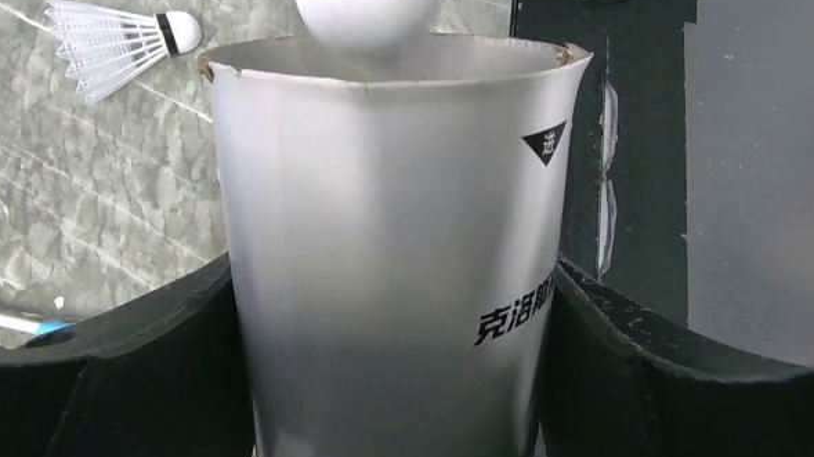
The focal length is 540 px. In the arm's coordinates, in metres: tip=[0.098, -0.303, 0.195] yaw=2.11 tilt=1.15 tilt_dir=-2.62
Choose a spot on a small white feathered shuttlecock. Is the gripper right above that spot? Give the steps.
Small white feathered shuttlecock: at (108, 47)
Where the gripper would land: (406, 247)
Error right in the picture ≈ -0.193 m
Error up in the picture ≈ 0.147 m
Picture right, in the arm's axes = (cos(yaw), sin(yaw)) = (cos(2.11), sin(2.11)) = (-0.513, 0.858)
Picture up, in the arm's axes = (-sin(yaw), cos(yaw)) = (-0.858, -0.513)
Move = error right × picture right + error up × picture up = -0.193 × (-0.513, 0.858) + 0.147 × (-0.858, -0.513) = (-0.027, -0.241) m
Target = tip + move = (0.098, -0.303) + (-0.027, -0.241) = (0.071, -0.544) m
Distance to move = √((-0.027)² + (-0.241)²) = 0.243 m
Lined up (within 0.02 m)? 0.243 ≥ 0.02, so no
